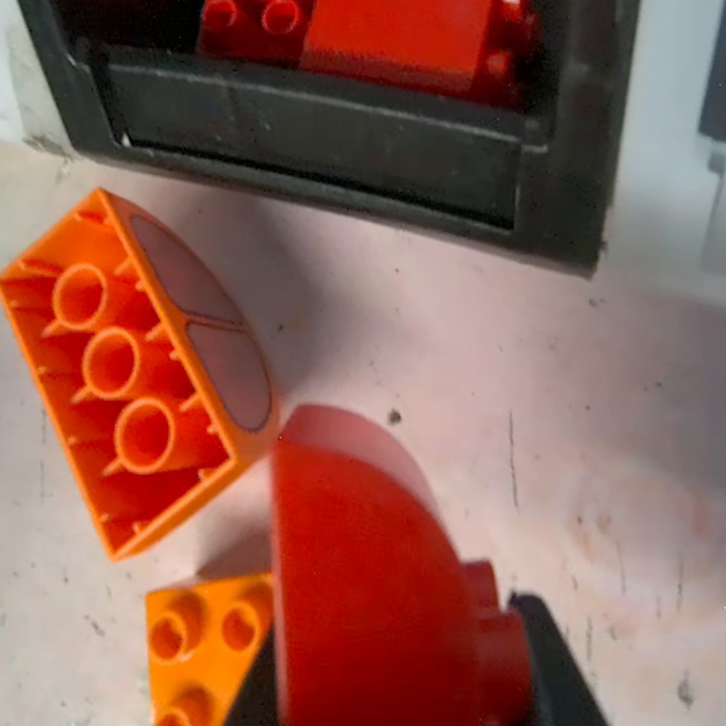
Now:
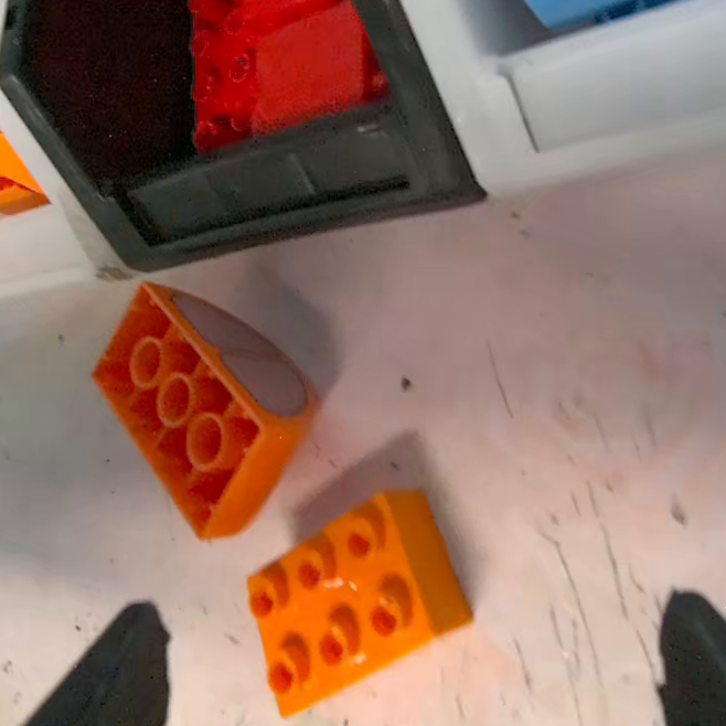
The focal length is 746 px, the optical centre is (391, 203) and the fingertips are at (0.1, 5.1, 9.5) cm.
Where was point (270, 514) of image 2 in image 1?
[192, 525]
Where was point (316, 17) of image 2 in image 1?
out of view
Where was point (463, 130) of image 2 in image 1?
[622, 201]
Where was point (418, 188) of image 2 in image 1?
[513, 229]
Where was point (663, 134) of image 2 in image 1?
out of view
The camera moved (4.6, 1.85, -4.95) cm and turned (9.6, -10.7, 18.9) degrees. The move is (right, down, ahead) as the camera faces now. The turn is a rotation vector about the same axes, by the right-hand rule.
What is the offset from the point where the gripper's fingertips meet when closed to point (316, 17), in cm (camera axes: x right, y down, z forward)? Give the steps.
Same point in image 1: out of view, so can't triangulate
Depth by eye: about 20.8 cm
Right of the camera: about -2.1 cm
Down from the camera: about -4.8 cm
Offset = (right, down, depth) - fingertips = (-2.1, -4.8, 20.8) - (0.1, 5.1, 9.5) = (-2.2, -9.9, 11.3) cm
Would the fingertips close on that exact spot? no
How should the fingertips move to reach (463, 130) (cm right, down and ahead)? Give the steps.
Same point in image 1: (622, 201)
Lens distortion: small
Without the rotation = (622, 201) rotated by (-9.6, 10.7, -18.9) degrees = (792, 224)
Disparity in x = 792 - 463 = 329 px
Pixels from centre = 792 - 391 = 401 px
Depth = (focal length * move right - pixels from centre * move ahead) / disparity = (746 * 4.6 - 401 * (-4.95)) / 329 = (3431.6 - (-1984.95)) / 329 = 5416.55 / 329 = 16.5 cm
Right of the camera = (x - centre x) * depth / focal length = (463 - 391) * 16.5 / 746 = 1.6 cm
Down from the camera = (y - centre y) * depth / focal length = (130 - 203) * 16.5 / 746 = -1.6 cm
Offset = (right, down, depth) - fingertips = (1.6, -1.6, 16.5) - (0.1, 5.1, 9.5) = (1.5, -6.7, 7.0) cm
Would the fingertips close on that exact spot? no
